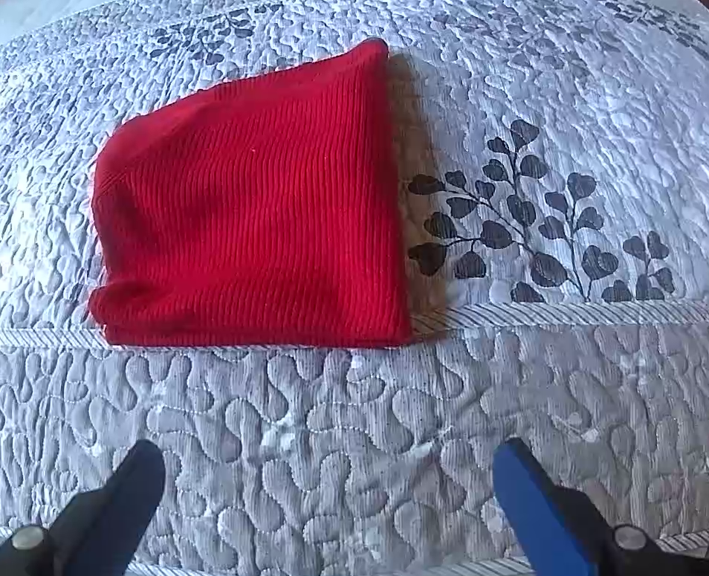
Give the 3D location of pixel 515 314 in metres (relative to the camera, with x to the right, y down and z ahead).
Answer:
(0.112, 0.017, 0.303)

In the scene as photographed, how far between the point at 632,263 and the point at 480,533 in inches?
9.13

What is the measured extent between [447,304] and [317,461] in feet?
0.446

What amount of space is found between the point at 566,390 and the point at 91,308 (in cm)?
33.7

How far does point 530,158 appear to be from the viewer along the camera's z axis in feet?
1.194

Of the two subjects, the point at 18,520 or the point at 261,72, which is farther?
the point at 261,72

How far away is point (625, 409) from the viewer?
255 millimetres

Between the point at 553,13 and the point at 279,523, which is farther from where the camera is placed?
the point at 553,13

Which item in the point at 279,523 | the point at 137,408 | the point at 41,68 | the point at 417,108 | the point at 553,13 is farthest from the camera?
the point at 41,68

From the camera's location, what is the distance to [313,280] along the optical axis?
0.963 ft

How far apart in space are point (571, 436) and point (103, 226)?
1.181ft

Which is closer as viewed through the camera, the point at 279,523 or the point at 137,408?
the point at 279,523

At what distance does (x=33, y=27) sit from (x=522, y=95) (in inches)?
37.78

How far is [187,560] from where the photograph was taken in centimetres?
24.6

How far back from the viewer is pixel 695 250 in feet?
1.014

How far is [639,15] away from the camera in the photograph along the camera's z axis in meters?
0.483

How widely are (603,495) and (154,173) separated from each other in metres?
0.390

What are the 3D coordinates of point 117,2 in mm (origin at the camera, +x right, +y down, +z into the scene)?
(-434, -555, 651)

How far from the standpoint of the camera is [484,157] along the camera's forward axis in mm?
365

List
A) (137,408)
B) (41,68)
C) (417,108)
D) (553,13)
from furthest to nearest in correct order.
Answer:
(41,68) → (553,13) → (417,108) → (137,408)

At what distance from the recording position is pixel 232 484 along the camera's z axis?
0.266 m

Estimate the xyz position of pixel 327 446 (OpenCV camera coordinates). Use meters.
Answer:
(-0.017, 0.100, 0.276)

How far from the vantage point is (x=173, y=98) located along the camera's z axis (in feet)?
1.509
